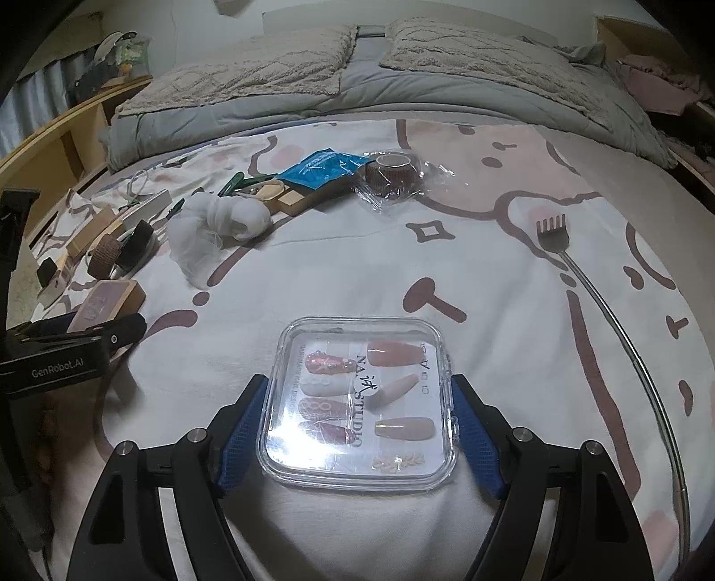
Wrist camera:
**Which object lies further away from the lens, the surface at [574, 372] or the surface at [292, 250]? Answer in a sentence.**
Of the surface at [574, 372] and the surface at [292, 250], the one farther from the camera is the surface at [292, 250].

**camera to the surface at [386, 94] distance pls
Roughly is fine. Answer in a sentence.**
The surface at [386, 94] has a depth from the camera of 50 centimetres.

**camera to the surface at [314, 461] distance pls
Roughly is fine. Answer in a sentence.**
In camera coordinates, the surface at [314, 461] has a depth of 9 centimetres.

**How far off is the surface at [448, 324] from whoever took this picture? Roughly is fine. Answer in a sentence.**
The camera sees the surface at [448, 324] at a depth of 13 centimetres.

